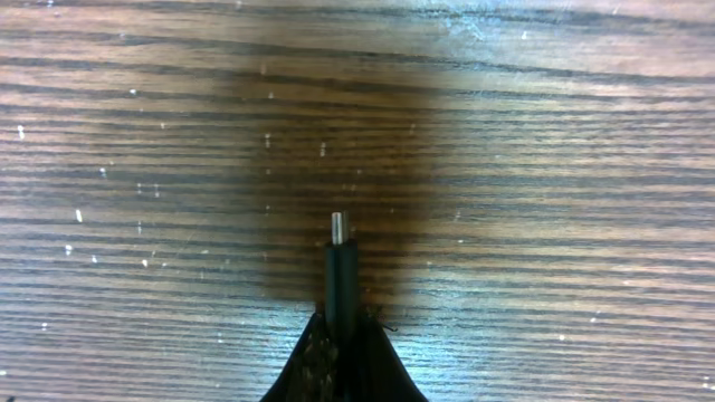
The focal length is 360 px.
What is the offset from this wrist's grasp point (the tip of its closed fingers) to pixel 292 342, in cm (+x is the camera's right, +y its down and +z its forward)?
(-1.7, 0.5, 0.7)

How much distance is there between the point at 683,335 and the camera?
0.096 m

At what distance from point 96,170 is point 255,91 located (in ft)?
0.149

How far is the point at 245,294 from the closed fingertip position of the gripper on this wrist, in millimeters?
31

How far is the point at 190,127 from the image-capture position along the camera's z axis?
85 millimetres

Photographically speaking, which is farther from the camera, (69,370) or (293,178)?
(69,370)

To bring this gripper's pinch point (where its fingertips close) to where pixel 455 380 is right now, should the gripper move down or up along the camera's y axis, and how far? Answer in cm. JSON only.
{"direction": "down", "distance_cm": 1.7}

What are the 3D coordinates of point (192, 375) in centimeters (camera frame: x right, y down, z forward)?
(-4.8, 5.2, 10.7)

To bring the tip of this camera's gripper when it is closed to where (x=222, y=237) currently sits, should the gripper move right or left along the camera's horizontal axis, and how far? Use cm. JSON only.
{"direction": "left", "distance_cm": 3.3}

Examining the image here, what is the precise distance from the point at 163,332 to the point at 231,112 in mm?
66

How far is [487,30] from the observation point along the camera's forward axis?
7.6cm

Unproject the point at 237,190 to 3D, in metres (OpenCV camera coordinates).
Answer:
(-0.029, -0.002, 0.089)

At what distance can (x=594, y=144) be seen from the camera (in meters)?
0.082

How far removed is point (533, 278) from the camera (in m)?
0.093

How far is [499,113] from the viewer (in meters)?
0.081

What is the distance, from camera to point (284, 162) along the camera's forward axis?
0.086 m

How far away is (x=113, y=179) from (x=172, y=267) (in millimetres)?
27

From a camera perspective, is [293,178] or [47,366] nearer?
[293,178]

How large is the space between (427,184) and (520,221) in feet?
0.082

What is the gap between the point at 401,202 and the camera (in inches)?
3.47

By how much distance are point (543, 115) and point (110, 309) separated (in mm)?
124

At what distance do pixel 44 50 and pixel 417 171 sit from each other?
3.50 inches

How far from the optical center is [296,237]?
0.092 m

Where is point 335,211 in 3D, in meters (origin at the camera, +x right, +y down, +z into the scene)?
(-0.005, 0.003, 0.089)
